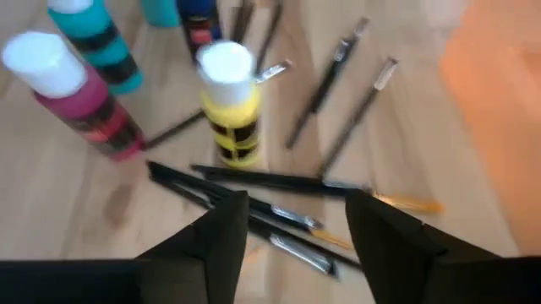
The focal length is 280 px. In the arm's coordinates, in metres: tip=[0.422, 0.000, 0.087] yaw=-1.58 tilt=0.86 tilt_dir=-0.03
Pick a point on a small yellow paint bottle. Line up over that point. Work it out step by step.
Small yellow paint bottle: pixel (226, 60)
Going straight down, the gripper lands at: (288, 243)
Gap right in the image: about -0.037 m
Gap up in the image: about 0.070 m
Image right, in the arm's axes = (cos(yaw), sin(yaw)) = (cos(-1.58), sin(-1.58)) = (-0.009, -1.000)
Image up, in the arm's axes = (-sin(yaw), cos(yaw)) = (1.000, -0.009)
Move = gap right * image right + gap up * image up = -0.037 * (-0.009, -1.000) + 0.070 * (1.000, -0.009) = (0.070, 0.036) m
Target = tip + move = (0.422, 0.000) + (0.070, 0.036) = (0.492, 0.036) m
Distance to move = sqrt(0.070^2 + 0.036^2) = 0.079 m
Lined up before moving (within 0.02 m)? 0.079 >= 0.02, so no
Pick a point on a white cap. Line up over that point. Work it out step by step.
White cap: pixel (38, 57)
Going straight down, the gripper lands at: (288, 243)
Gap right in the image: about -0.126 m
Gap up in the image: about 0.065 m
Image right, in the arm's axes = (cos(yaw), sin(yaw)) = (cos(-1.58), sin(-1.58)) = (-0.009, -1.000)
Image up, in the arm's axes = (-sin(yaw), cos(yaw)) = (1.000, -0.009)
Move = gap right * image right + gap up * image up = -0.126 * (-0.009, -1.000) + 0.065 * (1.000, -0.009) = (0.066, 0.125) m
Target = tip + move = (0.422, 0.000) + (0.066, 0.125) = (0.488, 0.125) m
Distance to move = sqrt(0.066^2 + 0.125^2) = 0.141 m
Lined up before moving (within 0.02 m)? 0.141 >= 0.02, so no
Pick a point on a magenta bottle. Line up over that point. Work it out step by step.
Magenta bottle: pixel (66, 84)
Going straight down, the gripper lands at: (288, 243)
Gap right in the image: about -0.121 m
Gap up in the image: about 0.062 m
Image right, in the arm's axes = (cos(yaw), sin(yaw)) = (cos(-1.58), sin(-1.58)) = (-0.009, -1.000)
Image up, in the arm's axes = (-sin(yaw), cos(yaw)) = (1.000, -0.009)
Move = gap right * image right + gap up * image up = -0.121 * (-0.009, -1.000) + 0.062 * (1.000, -0.009) = (0.063, 0.120) m
Target = tip + move = (0.422, 0.000) + (0.063, 0.120) = (0.485, 0.120) m
Distance to move = sqrt(0.063^2 + 0.120^2) = 0.136 m
Lined up before moving (within 0.02 m)? 0.136 >= 0.02, so no
